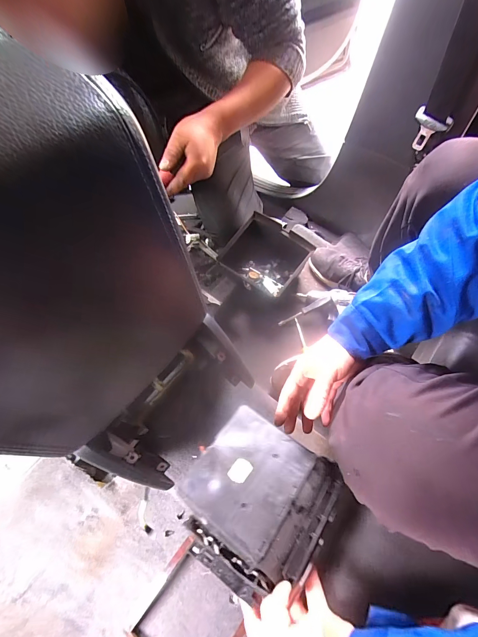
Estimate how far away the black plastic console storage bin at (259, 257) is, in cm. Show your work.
Edges: (229, 240), (291, 292)
True size ≈ 20.5 cm
Size in pixels = √((291 − 229)² + (292 − 240)²) = 81 px
Focal length ≈ 310 px
Depth = focal length × true size / size in pixels = 310 × 20.5 / 81 = 78.5 cm
